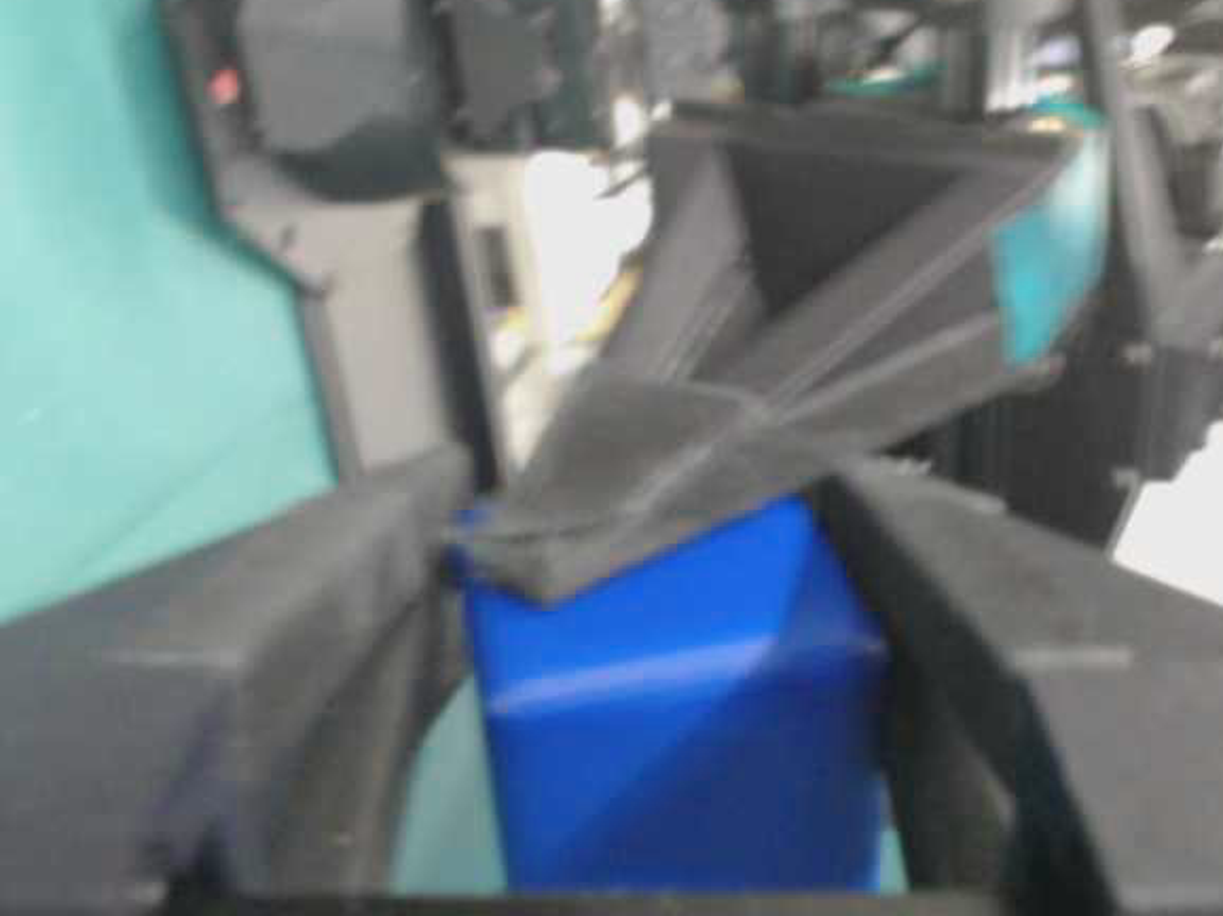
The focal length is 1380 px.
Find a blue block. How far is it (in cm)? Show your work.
Pixel: (678, 749)
Edges: (488, 743), (882, 686)
Apparent size = √((882 − 488)² + (743 − 686)²) = 398 px
Real size ≈ 3.9 cm
Depth = focal length × real size ÷ apparent size = 1380 × 3.9 ÷ 398 = 13.5 cm
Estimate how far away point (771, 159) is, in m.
0.185
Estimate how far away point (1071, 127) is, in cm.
18.0
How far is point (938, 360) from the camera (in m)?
0.159
